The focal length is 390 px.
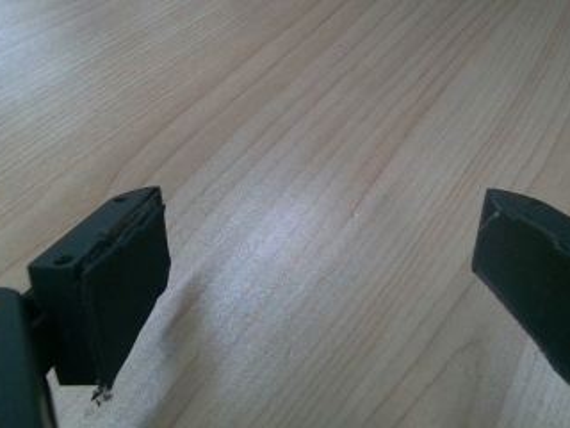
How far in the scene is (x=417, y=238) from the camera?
132mm

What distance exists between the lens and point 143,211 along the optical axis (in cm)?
8.7

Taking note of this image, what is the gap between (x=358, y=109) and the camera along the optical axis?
0.157 metres

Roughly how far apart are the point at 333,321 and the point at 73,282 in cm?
7.6

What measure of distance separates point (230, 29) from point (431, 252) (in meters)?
0.130

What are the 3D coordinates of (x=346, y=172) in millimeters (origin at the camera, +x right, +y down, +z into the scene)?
(23, -15, 143)

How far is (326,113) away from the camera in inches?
6.12

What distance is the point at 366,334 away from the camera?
11.7cm

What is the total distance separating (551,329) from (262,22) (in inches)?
6.50

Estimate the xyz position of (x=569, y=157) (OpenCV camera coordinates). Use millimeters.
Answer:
(113, -22, 149)

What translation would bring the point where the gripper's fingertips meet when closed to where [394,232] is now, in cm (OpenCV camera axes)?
(2.4, 0.4, 2.1)

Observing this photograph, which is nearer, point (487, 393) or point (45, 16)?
point (487, 393)

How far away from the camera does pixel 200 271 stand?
0.125m

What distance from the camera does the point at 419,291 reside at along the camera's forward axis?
123 mm

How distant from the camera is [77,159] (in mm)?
142

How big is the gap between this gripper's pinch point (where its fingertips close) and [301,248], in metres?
0.022

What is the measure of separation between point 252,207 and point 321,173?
0.094 ft

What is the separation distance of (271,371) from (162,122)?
3.93 inches

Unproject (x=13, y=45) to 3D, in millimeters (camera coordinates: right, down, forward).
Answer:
(-115, -71, 166)

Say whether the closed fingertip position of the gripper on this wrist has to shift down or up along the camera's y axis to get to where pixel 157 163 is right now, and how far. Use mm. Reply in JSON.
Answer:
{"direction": "up", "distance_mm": 20}

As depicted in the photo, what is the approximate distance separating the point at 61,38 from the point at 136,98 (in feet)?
0.164

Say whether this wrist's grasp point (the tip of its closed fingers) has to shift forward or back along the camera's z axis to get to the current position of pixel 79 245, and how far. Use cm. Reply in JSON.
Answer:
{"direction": "back", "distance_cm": 4.0}

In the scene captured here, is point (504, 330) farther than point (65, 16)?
No

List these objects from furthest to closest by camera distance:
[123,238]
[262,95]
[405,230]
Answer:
[262,95] → [405,230] → [123,238]

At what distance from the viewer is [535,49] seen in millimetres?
177

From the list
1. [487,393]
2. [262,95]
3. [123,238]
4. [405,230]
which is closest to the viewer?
[123,238]

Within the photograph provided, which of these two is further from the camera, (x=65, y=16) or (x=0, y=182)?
(x=65, y=16)
